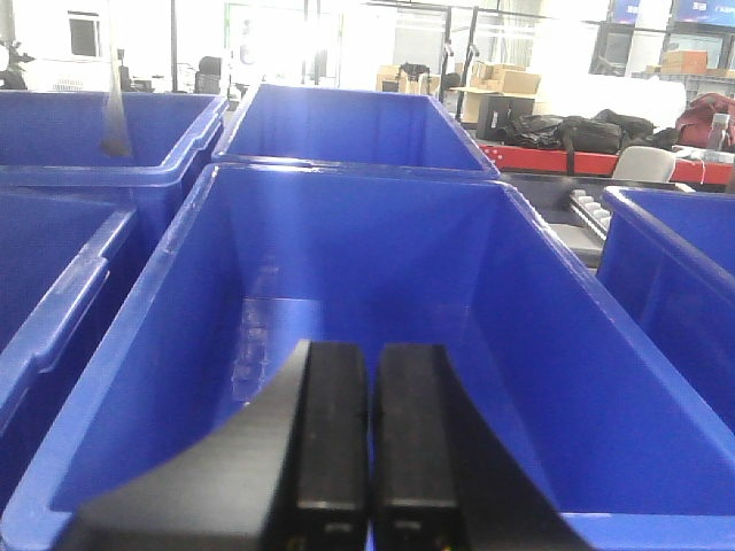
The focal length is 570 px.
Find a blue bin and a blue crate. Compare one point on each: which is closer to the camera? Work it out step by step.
Blue bin: at (284, 125), depth ≈ 107.7 cm
Blue crate: at (52, 132), depth ≈ 82.7 cm
Compare the depths: 82.7 < 107.7
Answer: blue crate
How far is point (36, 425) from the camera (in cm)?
32.4
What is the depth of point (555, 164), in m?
2.68
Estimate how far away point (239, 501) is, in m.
0.07
